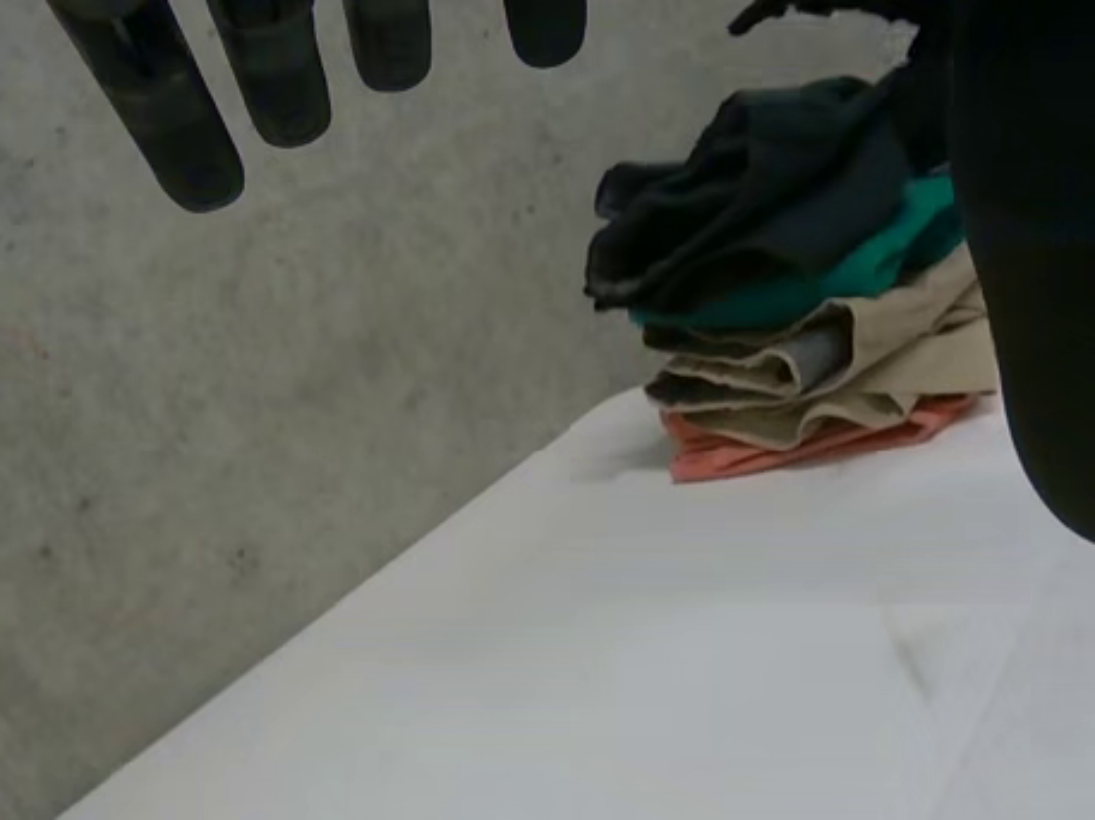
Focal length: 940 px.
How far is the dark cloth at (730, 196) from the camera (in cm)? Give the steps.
True span: about 19.4 cm
Edge pixels: (596, 234), (903, 149)
Span in the image = sqrt((903 - 596)^2 + (234 - 149)^2) = 319 px
Distance = focal length * true span / span in the image = 940 * 19.4 / 319 = 57.2 cm
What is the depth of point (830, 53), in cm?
141.0
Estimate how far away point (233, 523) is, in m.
0.713
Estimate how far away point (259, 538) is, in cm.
72.6
